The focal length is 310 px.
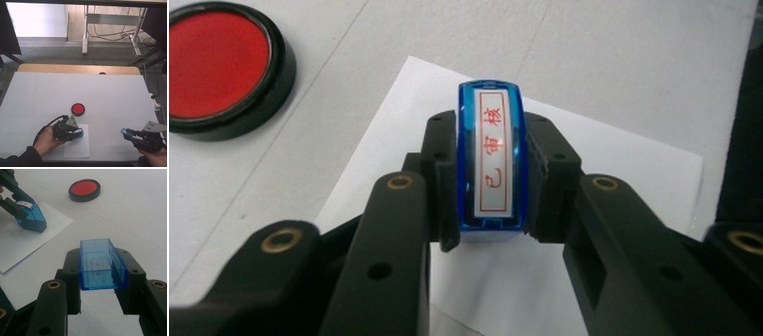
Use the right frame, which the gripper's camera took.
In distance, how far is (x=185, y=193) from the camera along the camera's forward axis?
5.20 inches

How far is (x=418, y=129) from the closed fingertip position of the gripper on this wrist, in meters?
0.047

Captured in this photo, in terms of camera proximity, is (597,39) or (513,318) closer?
(513,318)

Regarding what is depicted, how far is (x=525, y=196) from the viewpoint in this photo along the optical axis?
0.093 m

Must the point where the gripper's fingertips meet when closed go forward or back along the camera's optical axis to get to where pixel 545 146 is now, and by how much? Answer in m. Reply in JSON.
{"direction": "back", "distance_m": 0.021}

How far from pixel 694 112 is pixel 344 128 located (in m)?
0.171

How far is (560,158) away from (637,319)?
1.66 inches

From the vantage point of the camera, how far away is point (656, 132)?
5.77 inches

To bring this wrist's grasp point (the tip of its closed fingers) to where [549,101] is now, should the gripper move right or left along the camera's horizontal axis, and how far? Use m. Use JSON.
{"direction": "right", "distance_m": 0.036}

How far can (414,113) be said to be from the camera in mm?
145

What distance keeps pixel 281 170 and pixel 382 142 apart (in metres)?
0.046

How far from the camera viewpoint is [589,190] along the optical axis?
0.072 m

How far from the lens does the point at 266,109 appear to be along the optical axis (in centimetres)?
13.8

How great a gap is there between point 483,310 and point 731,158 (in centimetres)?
14.2

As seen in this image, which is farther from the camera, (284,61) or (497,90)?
(284,61)

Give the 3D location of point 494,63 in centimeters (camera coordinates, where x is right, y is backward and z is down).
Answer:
(1.5, -15.5, -5.3)

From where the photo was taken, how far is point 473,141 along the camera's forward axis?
0.090 m

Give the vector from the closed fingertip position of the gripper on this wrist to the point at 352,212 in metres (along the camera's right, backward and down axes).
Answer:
(-0.054, -0.024, 0.024)

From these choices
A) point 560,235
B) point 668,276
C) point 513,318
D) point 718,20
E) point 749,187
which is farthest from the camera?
point 718,20

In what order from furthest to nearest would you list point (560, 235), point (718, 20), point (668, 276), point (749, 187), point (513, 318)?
point (718, 20)
point (749, 187)
point (513, 318)
point (560, 235)
point (668, 276)

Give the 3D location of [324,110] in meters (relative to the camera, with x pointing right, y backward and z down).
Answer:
(-0.067, -0.145, -0.027)

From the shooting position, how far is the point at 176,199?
0.431 feet

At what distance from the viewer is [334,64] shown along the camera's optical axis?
152 mm

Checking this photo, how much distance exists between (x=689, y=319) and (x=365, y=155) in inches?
4.98

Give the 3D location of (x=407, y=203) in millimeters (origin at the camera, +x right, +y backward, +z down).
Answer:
(-13, -69, 8)

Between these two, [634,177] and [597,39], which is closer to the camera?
[634,177]

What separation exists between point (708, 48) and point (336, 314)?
0.208m
